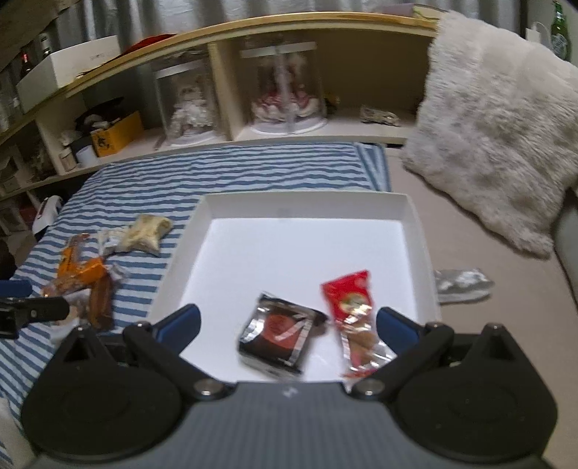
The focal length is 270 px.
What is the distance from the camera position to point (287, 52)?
49.4 cm

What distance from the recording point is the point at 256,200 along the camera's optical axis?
1.380ft

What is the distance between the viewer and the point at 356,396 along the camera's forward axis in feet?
0.17

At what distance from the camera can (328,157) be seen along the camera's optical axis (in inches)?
21.30

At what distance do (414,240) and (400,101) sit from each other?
60.5 cm

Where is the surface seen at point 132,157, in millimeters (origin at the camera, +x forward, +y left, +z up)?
(673, 451, 226)

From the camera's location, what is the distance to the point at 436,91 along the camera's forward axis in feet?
1.30

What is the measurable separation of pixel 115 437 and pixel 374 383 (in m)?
0.06

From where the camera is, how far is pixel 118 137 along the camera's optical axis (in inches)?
28.72

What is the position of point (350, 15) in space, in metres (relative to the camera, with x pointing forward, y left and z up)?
(0.396, -0.120, 0.429)

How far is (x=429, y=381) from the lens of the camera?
52mm

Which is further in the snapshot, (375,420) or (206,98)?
(206,98)

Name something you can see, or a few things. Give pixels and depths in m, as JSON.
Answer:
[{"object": "black packet", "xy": [277, 339], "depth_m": 0.267}, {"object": "white tray", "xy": [418, 231], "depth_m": 0.330}, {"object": "red packet", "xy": [350, 299], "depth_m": 0.296}]

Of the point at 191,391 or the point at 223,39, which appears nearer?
the point at 191,391

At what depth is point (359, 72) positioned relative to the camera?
69.5 cm

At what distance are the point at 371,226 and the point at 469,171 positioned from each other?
20.6cm

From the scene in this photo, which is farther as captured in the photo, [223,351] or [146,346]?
[223,351]

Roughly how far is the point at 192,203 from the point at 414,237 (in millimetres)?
382
